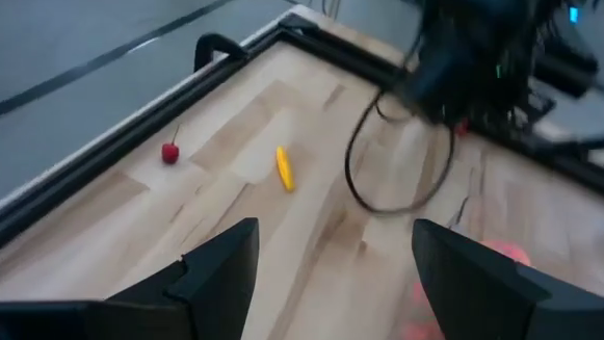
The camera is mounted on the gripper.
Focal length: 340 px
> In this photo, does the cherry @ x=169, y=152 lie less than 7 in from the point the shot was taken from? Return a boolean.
false
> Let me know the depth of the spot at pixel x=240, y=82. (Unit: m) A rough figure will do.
It's 0.51 m away.
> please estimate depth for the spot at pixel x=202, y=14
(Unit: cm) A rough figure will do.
I'd say 231 cm.
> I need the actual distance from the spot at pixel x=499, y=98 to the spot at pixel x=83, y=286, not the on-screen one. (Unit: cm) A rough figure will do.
The distance is about 48 cm.
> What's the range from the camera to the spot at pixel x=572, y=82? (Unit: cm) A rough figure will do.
73 cm or so.
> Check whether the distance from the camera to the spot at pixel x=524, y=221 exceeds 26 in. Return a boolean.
false
